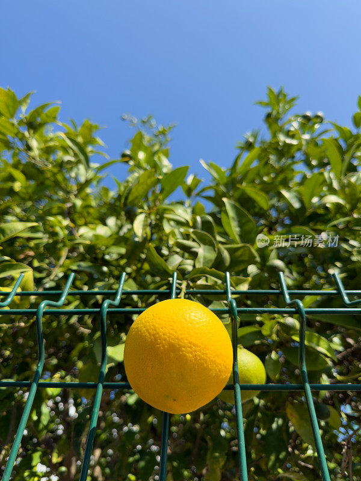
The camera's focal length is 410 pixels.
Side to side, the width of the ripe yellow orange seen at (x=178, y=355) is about 7.8 cm.
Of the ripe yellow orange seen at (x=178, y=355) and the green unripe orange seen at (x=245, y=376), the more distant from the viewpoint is the green unripe orange.
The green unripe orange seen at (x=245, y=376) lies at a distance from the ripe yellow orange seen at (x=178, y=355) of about 9.3 cm.
